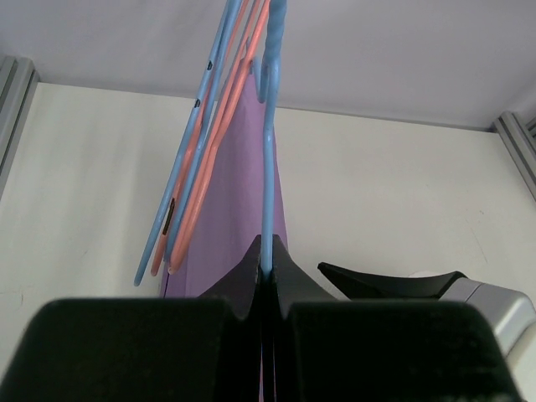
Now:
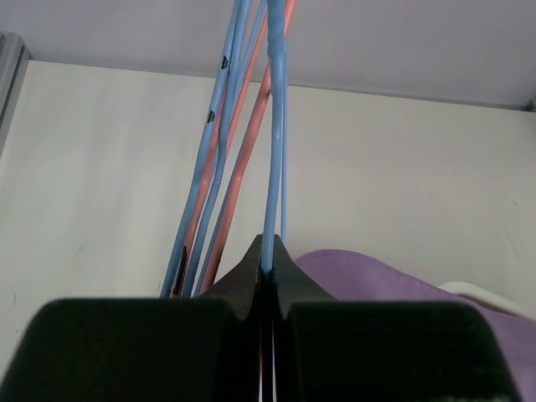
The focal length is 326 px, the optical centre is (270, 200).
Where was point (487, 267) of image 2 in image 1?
[460, 270]
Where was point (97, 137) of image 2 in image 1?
[101, 152]
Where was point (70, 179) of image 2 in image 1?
[75, 190]
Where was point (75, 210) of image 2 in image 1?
[80, 218]
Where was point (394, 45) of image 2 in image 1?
[370, 73]
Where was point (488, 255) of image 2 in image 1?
[460, 258]
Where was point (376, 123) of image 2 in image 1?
[356, 141]
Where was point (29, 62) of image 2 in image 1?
[38, 84]
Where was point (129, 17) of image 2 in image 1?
[133, 45]
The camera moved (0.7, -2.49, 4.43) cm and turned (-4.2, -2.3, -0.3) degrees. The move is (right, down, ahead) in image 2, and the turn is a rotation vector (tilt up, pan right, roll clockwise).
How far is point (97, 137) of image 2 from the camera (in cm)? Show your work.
Same point in image 1: (101, 152)
Lens distortion: small
With the camera's turn undone = (101, 152) rotated by (4.2, 2.3, 0.3) degrees = (115, 128)
Shift in x = 115 − 97 = 18 px
Pixels from centre = 115 − 270 = -155 px
Depth = (focal length × move right − pixels from centre × move ahead) ÷ shift = (326 × 0.7 − (-155) × 4.43) ÷ 18 = (228.2 − (-686.65)) ÷ 18 = 914.85 ÷ 18 = 50.8 cm
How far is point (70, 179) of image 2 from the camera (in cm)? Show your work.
Same point in image 1: (75, 190)
Lens distortion: small
With the camera's turn undone = (75, 190) rotated by (4.2, 2.3, 0.3) degrees = (92, 166)
Shift in x = 92 − 70 = 22 px
Pixels from centre = 92 − 270 = -178 px
Depth = (focal length × move right − pixels from centre × move ahead) ÷ shift = (326 × 0.7 − (-178) × 4.43) ÷ 22 = (228.2 − (-788.54)) ÷ 22 = 1016.74 ÷ 22 = 46.2 cm
